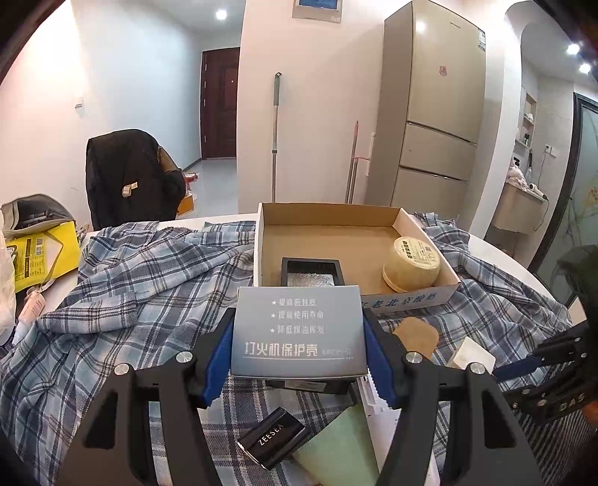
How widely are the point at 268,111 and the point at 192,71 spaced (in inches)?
112.58

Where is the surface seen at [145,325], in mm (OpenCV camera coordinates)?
(-162, 77, 194)

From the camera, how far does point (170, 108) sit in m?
2.33

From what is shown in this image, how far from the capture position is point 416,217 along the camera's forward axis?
480mm

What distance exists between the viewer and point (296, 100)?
49.41 inches

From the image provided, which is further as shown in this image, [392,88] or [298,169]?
[298,169]

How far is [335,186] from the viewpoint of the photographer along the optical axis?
159.9cm

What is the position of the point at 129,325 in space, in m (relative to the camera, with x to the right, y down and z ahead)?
(-0.180, 0.077, 0.186)

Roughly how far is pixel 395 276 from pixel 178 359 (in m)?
0.24

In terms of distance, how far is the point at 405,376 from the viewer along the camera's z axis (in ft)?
0.22

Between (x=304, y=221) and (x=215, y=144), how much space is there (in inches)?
162.60

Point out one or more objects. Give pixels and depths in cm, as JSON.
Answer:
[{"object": "grey lighter-case box", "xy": [298, 331], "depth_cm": 10.2}, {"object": "cardboard tray", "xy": [411, 297], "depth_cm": 22.4}]

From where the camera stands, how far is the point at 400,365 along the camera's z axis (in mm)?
70

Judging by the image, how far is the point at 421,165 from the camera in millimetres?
1052

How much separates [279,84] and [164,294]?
1477mm

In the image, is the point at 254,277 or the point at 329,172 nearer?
the point at 254,277

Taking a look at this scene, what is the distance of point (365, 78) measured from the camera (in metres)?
1.16

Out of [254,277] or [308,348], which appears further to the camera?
[254,277]
